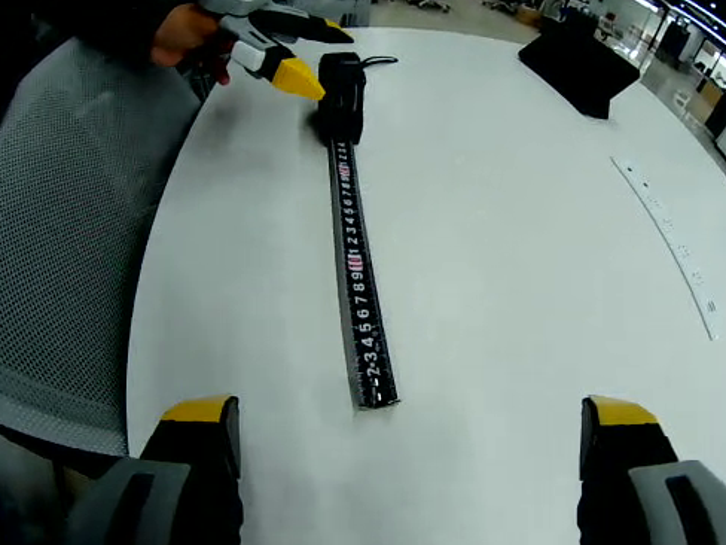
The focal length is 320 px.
How far does the camera sit from pixel column 317, row 204 in millimeters?
=> 270
Which is at a greater distance from the camera, pixel column 653, row 274 or pixel column 487, row 478?
=> pixel column 653, row 274
From the camera, how far is pixel column 140, row 311 in millimeters?
=> 216
How far from the camera would you say pixel column 339, row 219 is in millimeters?
=> 249
Give me the depth of pixel column 296, row 160. I need it in millimeters.
=> 299
i need the depth for pixel column 582, row 380
I need it in millimeters.
=> 192
